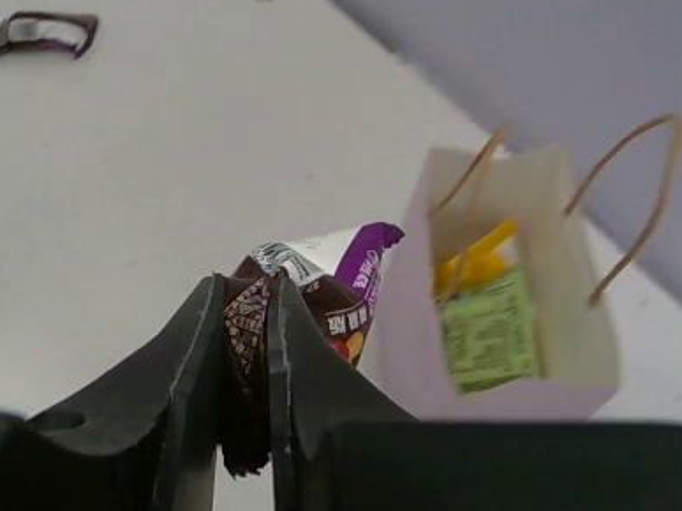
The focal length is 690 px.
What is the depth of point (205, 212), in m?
0.626
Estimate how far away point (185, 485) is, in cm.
8.6
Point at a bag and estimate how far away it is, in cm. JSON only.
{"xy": [457, 207], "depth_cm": 41.2}
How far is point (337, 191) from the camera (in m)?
0.638
